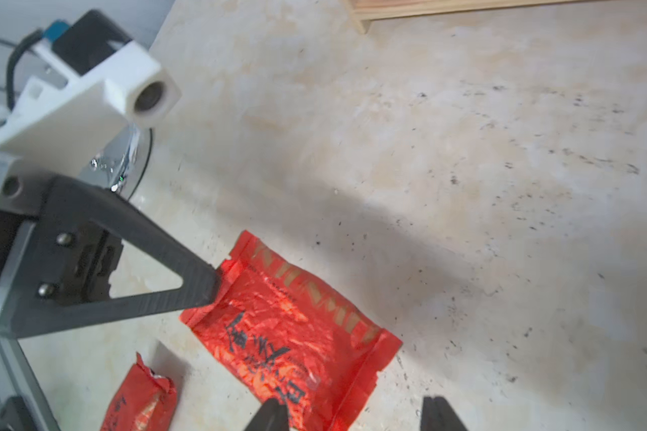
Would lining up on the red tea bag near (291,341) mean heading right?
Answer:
no
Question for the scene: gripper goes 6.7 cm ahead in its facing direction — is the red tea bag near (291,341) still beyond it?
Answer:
no
